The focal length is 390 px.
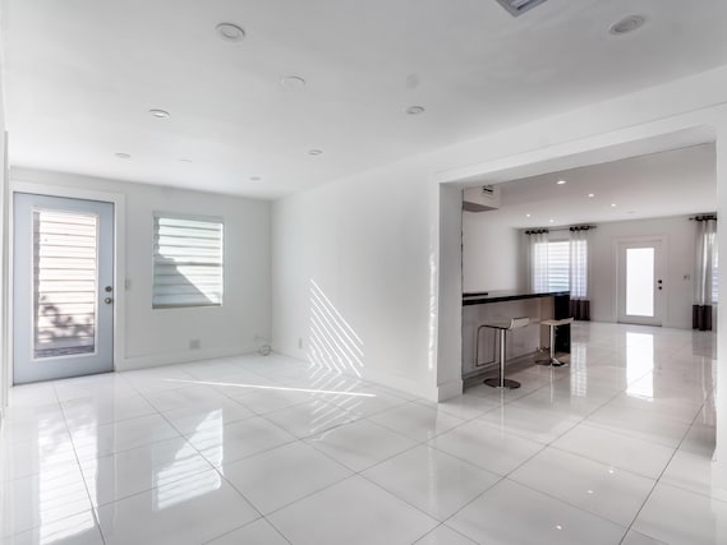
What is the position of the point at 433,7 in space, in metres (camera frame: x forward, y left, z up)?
(1.79, -0.33, 1.24)

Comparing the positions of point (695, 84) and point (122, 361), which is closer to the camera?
point (695, 84)

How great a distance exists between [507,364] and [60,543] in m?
4.72

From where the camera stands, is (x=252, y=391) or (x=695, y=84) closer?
(x=695, y=84)

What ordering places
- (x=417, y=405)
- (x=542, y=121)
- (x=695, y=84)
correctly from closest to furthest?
1. (x=695, y=84)
2. (x=542, y=121)
3. (x=417, y=405)

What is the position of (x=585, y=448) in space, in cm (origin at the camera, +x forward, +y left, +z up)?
(279, -161, -128)

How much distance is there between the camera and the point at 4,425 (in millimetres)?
3156

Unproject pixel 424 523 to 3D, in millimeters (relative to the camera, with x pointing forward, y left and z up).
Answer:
(1965, -314, -1284)

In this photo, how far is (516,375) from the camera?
4.79 meters

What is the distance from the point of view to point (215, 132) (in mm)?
3339

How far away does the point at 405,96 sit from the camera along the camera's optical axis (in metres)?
2.67

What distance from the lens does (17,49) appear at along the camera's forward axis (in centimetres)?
212

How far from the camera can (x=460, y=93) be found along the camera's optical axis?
2.62m

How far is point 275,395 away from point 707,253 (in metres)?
9.41

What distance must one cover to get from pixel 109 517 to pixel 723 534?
310 cm

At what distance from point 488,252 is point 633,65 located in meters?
7.68

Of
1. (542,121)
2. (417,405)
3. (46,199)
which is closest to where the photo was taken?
(542,121)

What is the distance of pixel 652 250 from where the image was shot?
9.07 m

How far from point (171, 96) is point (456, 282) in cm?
293

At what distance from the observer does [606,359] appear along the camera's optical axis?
18.4 feet

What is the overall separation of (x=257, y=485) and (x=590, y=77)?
323 centimetres

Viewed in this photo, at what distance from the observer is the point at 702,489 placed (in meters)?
2.25

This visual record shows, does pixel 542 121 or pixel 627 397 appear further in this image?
pixel 627 397
